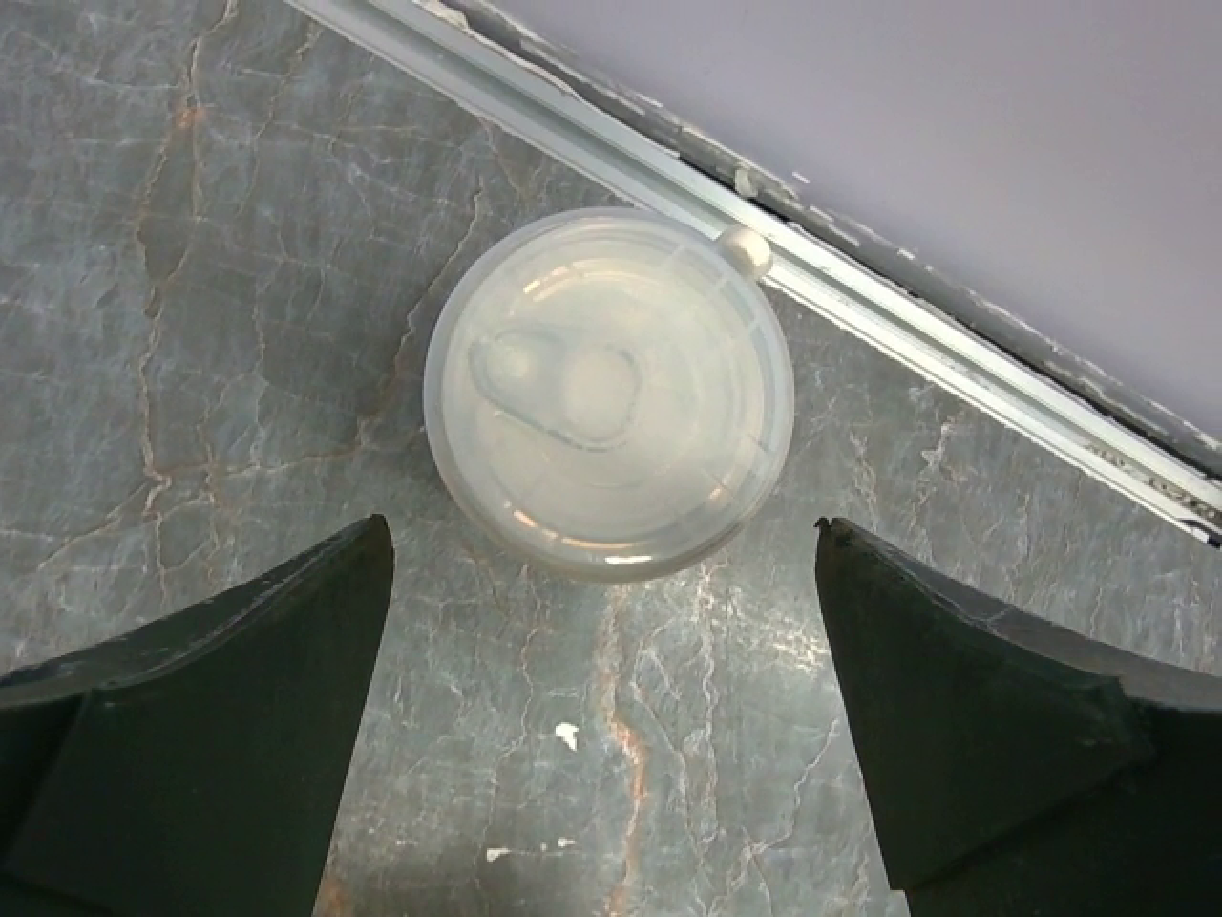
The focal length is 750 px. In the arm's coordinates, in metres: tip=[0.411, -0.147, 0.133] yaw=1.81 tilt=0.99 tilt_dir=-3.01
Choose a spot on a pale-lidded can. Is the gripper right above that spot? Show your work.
Pale-lidded can: at (608, 417)
Where the gripper would land: (601, 545)
Gap right in the image ≈ -0.002 m
Gap up in the image ≈ 0.022 m
Image right, in the arm's axes = (cos(yaw), sin(yaw)) = (cos(1.81), sin(1.81)) = (-0.237, 0.972)
Image up, in the arm's axes = (-sin(yaw), cos(yaw)) = (-0.972, -0.237)
Move = gap right × image right + gap up × image up = -0.002 × (-0.237, 0.972) + 0.022 × (-0.972, -0.237) = (-0.021, -0.007) m
Target = tip + move = (0.411, -0.147) + (-0.021, -0.007) = (0.390, -0.154) m
Length of the move = √((-0.021)² + (-0.007)²) = 0.022 m
Lined up (within 0.02 m)? 0.022 ≥ 0.02, so no
